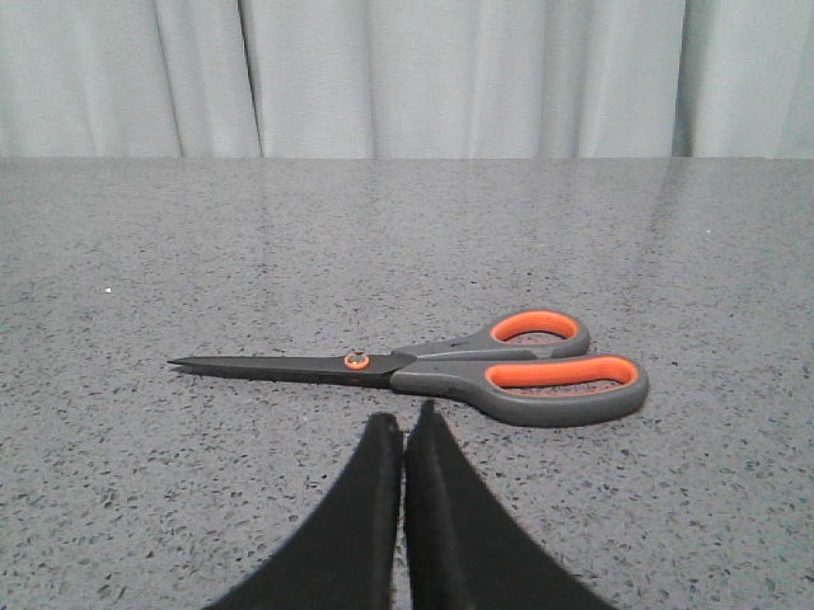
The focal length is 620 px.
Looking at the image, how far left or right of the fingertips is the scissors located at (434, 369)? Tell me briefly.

Close to 1.3 cm to the right.

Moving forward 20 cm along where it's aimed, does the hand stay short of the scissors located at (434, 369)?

No.

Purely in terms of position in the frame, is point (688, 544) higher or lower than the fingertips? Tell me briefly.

Point (688, 544) is lower in the frame.

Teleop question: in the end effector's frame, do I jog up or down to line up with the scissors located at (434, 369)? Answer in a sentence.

You'd move down.

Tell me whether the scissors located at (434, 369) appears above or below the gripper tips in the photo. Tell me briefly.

The scissors located at (434, 369) appears above the gripper tips in the photo.

